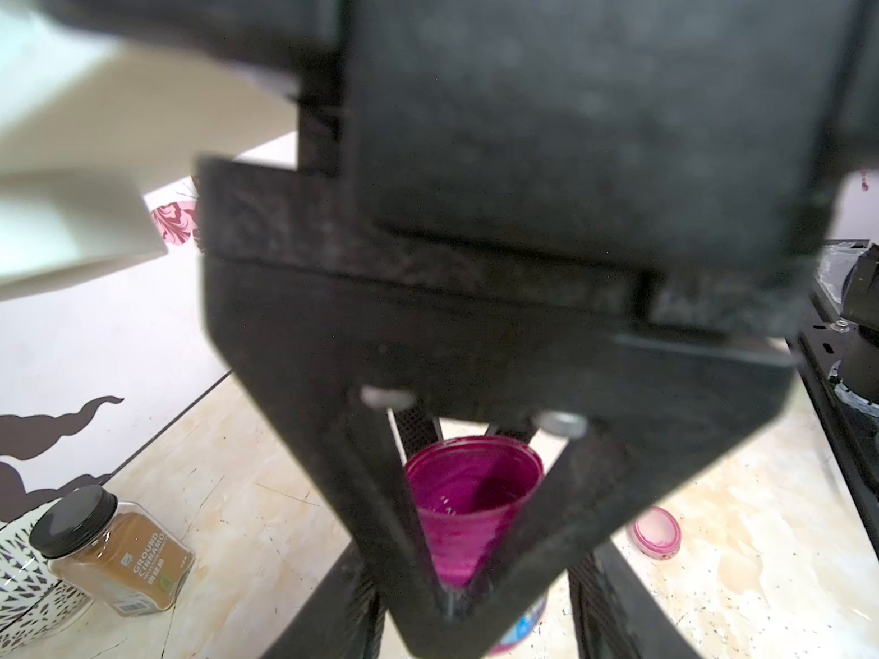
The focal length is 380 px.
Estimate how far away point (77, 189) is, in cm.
6.1
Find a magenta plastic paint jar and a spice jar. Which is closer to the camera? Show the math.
Magenta plastic paint jar: pixel (475, 480), depth ≈ 10.1 cm
Spice jar: pixel (108, 548), depth ≈ 26.5 cm
Comparison: 10.1 < 26.5
Closer: magenta plastic paint jar
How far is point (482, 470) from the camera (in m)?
0.101
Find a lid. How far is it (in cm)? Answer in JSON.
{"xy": [82, 512], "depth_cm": 26.4}
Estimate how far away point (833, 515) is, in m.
0.284
